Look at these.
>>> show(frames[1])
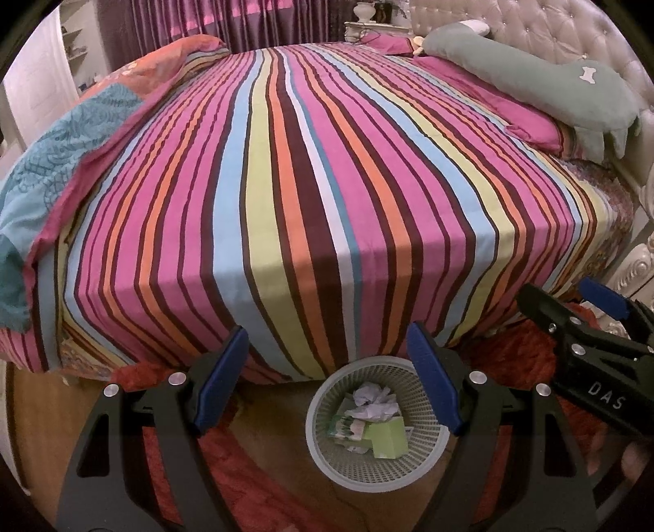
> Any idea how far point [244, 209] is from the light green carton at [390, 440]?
46.2 cm.
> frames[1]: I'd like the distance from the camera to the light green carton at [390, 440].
38.7 cm.
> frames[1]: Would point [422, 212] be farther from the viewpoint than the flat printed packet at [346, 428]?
No.
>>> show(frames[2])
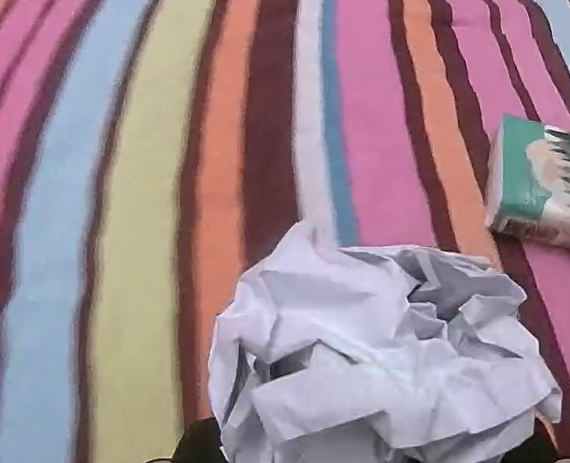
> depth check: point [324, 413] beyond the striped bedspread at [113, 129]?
No.
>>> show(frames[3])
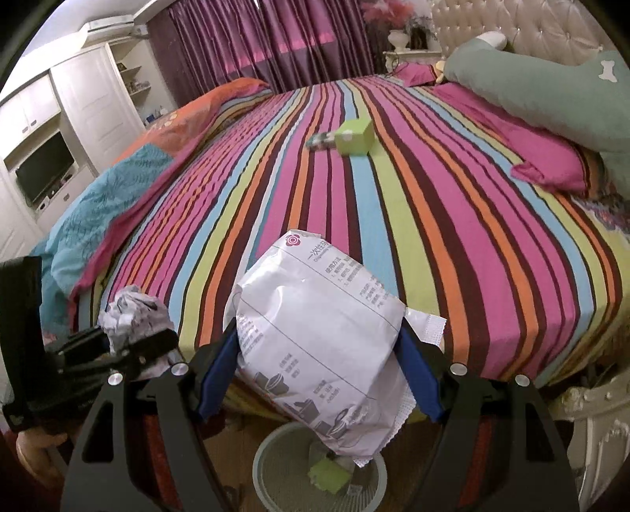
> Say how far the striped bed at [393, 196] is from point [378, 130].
26.1 cm.
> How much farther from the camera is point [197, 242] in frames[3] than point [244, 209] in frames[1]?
11.7 cm.
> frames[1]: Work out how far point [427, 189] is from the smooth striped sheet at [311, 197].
13.0 cm.
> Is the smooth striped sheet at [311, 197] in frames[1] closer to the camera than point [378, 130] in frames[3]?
Yes.
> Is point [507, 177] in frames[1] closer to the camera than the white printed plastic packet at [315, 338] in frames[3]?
No.
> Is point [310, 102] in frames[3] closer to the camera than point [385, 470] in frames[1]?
No.
